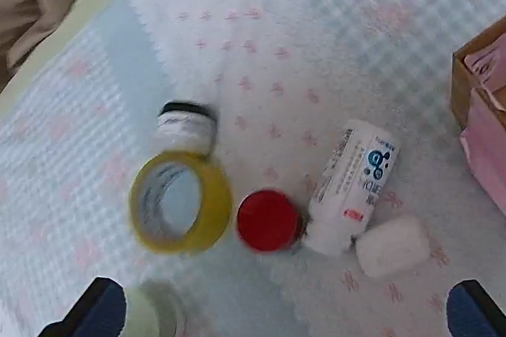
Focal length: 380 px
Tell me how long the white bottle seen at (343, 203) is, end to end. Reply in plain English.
Probably 108 millimeters.

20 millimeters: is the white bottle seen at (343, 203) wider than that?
yes

